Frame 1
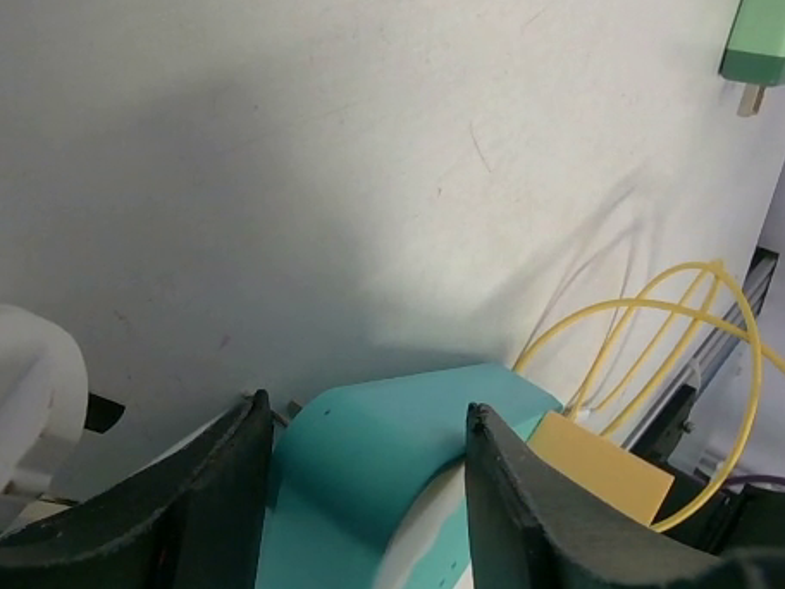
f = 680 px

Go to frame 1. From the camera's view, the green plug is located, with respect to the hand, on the right.
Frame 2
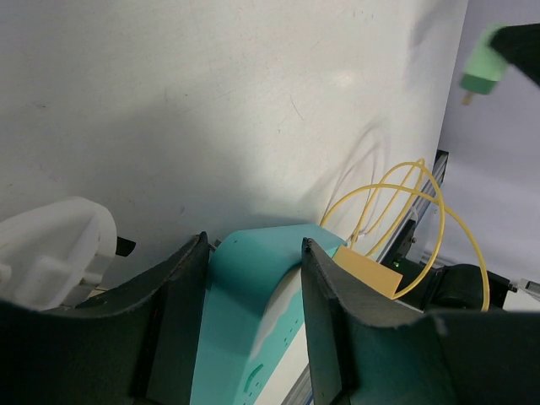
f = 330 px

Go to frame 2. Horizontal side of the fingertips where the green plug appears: right
